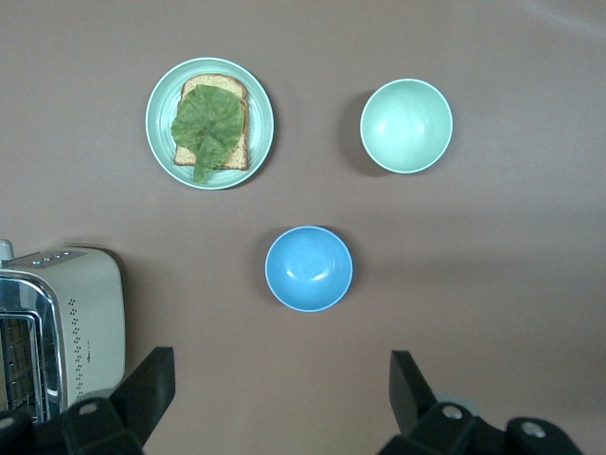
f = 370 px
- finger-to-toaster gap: 43 centimeters
